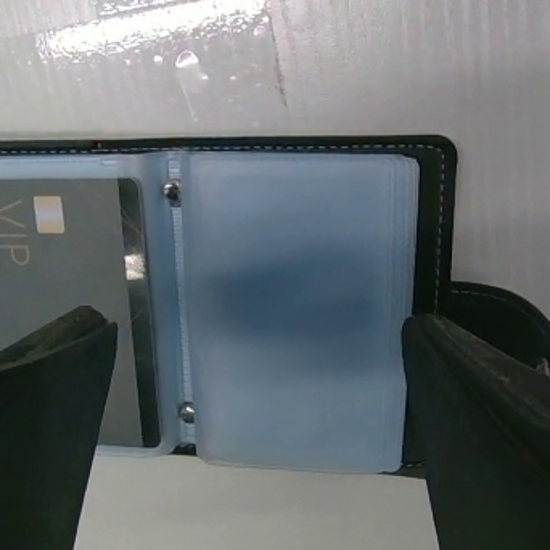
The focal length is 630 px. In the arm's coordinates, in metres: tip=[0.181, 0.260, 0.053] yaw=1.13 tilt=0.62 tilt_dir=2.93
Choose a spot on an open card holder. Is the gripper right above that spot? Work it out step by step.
Open card holder: pixel (304, 287)
Where the gripper would land: (278, 281)
Error right in the picture ≈ 0.008 m
Error up in the picture ≈ -0.002 m
Picture right, in the arm's axes = (cos(yaw), sin(yaw)) = (cos(1.13), sin(1.13)) = (0.427, 0.904)
Picture up, in the arm's axes = (-sin(yaw), cos(yaw)) = (-0.904, 0.427)
Move = error right · picture right + error up · picture up = 0.008 · (0.427, 0.904) + (-0.002) · (-0.904, 0.427) = (0.005, 0.006) m
Goal = tip + move = (0.181, 0.260) + (0.005, 0.006) = (0.186, 0.266) m
Distance to move = √(0.005² + 0.006²) = 0.008 m
Lined up (within 0.02 m)? 0.008 < 0.02, so yes
